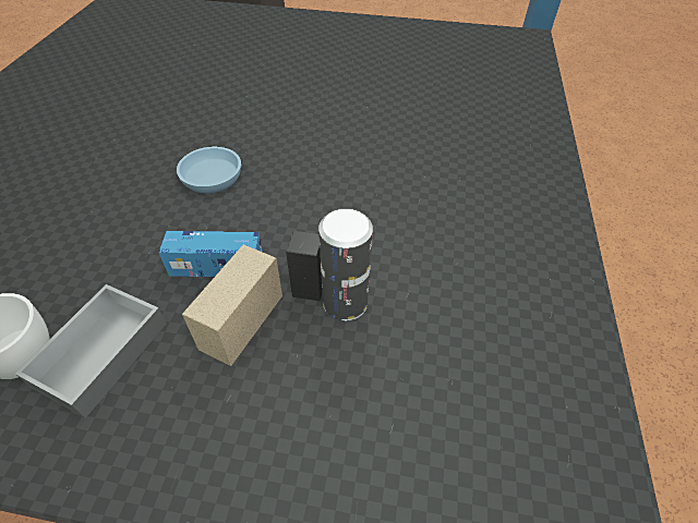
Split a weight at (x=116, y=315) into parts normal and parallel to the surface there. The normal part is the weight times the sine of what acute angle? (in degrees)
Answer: 90
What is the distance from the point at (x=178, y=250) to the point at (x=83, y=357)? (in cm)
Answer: 15.3
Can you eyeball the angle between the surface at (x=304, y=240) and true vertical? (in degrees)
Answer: 90
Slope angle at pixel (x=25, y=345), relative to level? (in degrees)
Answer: 88
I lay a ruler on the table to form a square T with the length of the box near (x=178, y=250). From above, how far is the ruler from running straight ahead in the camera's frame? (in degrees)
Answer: 1
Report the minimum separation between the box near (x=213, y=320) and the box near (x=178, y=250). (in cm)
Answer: 0.9
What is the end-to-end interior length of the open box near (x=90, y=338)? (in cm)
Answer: 11.6
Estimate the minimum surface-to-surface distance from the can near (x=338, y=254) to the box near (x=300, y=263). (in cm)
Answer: 0.4
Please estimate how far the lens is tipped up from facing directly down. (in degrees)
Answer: 40
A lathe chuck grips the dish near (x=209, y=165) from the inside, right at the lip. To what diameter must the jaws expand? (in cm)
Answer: 8.6
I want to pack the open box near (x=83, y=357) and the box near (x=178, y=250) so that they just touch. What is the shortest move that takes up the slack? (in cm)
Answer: 5.7
